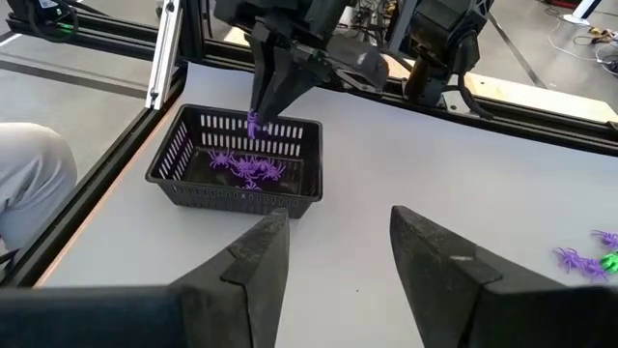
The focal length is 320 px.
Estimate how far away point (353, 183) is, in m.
0.359
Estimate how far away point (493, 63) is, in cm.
258.2
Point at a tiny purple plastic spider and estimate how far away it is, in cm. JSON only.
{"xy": [572, 261], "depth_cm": 31.9}
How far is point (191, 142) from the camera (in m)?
0.351
